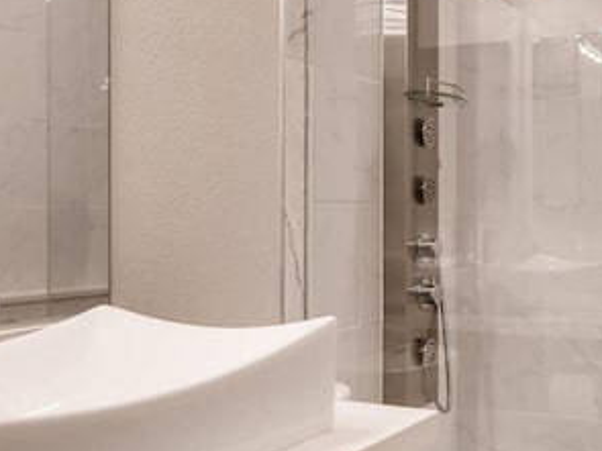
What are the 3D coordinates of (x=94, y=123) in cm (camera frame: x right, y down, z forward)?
(-39, -19, 170)

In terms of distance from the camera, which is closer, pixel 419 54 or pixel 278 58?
pixel 278 58

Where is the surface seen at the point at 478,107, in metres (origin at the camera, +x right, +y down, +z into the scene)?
(0.41, -0.27, 2.01)

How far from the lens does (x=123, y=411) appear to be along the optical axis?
835 mm

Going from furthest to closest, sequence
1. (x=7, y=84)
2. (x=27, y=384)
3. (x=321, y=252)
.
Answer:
(x=321, y=252) > (x=7, y=84) > (x=27, y=384)

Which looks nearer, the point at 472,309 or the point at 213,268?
the point at 213,268

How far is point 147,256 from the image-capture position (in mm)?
1727

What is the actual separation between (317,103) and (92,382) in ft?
2.45

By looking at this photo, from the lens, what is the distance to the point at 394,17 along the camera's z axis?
6.50 feet

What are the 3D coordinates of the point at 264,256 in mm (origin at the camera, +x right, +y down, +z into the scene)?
(-67, 57, 1654)

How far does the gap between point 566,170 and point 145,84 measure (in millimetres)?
936

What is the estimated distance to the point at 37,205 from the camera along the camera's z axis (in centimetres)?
158

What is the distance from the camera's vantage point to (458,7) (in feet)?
6.59

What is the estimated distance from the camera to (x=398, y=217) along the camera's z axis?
79.0 inches

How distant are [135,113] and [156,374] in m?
0.63

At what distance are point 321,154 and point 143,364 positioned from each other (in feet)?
2.09

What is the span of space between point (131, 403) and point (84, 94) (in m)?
0.96

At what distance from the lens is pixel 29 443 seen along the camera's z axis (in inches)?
29.3

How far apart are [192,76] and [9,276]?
0.50 metres

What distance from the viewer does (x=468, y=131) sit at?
79.4 inches

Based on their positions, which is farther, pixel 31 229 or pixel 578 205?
pixel 578 205

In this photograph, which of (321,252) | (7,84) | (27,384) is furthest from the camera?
(321,252)

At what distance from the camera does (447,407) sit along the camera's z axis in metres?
2.08
